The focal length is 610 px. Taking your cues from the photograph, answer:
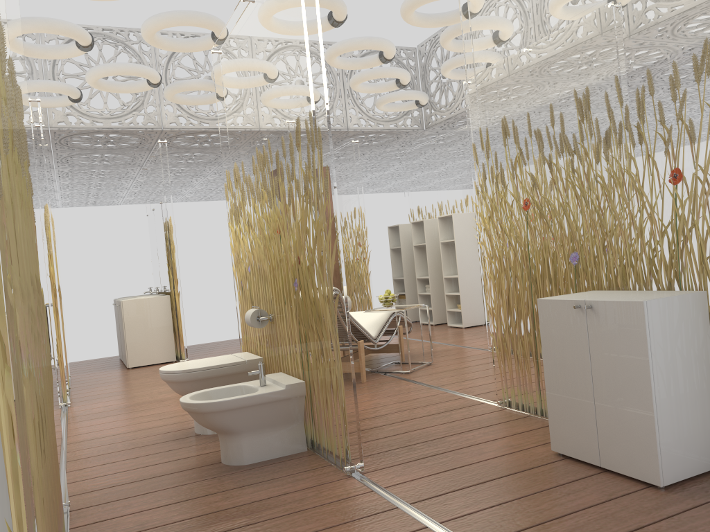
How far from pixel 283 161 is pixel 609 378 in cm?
188

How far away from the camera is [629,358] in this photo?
7.91ft

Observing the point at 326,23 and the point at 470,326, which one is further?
the point at 470,326

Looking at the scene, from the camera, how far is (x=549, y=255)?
3.28 metres

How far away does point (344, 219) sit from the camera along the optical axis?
8.65 meters

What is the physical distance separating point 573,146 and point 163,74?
5834 millimetres

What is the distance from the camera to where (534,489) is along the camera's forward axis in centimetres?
247

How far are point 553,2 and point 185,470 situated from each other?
9.92ft

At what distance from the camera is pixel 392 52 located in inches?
239

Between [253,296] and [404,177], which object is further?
[404,177]

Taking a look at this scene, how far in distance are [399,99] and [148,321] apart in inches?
163

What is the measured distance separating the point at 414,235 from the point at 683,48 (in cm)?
634

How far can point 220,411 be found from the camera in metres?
3.05

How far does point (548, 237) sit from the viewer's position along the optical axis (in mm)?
3270

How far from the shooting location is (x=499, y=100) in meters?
3.53

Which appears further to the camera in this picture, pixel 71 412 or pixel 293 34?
pixel 71 412

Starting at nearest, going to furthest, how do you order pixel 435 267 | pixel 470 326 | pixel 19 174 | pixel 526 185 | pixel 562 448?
pixel 19 174, pixel 562 448, pixel 526 185, pixel 470 326, pixel 435 267

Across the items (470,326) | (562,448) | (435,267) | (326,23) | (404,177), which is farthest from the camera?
(404,177)

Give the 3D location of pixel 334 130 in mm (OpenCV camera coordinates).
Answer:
(-279, -1851, 8396)

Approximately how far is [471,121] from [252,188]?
4.62 feet

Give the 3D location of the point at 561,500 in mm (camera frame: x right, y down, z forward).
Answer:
(787, 893, 2339)

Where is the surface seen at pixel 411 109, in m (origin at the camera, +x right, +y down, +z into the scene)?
(0.78, -2.16, 8.48)

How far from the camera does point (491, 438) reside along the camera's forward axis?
10.5 feet
